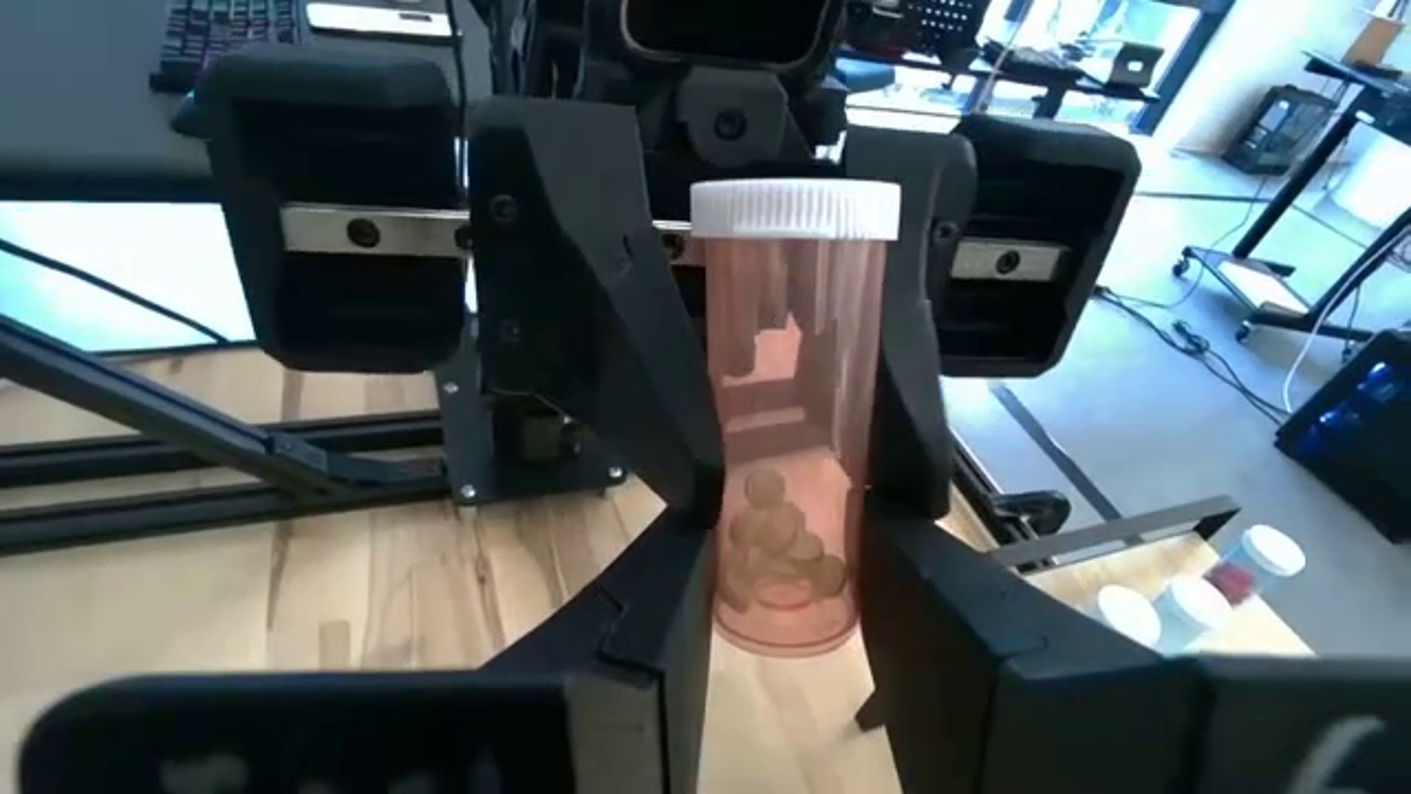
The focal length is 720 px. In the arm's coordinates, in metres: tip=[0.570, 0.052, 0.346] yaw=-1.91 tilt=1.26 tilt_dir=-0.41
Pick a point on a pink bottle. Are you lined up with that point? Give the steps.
Pink bottle: pixel (783, 420)
Where the gripper would land if lowered vertically: (787, 521)
Offset right in the picture ~ -0.007 m
Offset up in the picture ~ -0.002 m
Picture right, in the arm's axes = (cos(yaw), sin(yaw)) = (cos(-1.91), sin(-1.91)) = (-0.333, -0.943)
Picture up, in the arm's axes = (-sin(yaw), cos(yaw)) = (0.943, -0.333)
Move = offset right * picture right + offset up * picture up = -0.007 * (-0.333, -0.943) + (-0.002) * (0.943, -0.333) = (0.000, 0.007) m
Target = tip + move = (0.570, 0.052) + (0.000, 0.007) = (0.570, 0.059) m
Length of the move = sqrt(0.000**2 + 0.007**2) = 0.007 m
Lined up (within 0.02 m)? 0.007 < 0.02, so yes
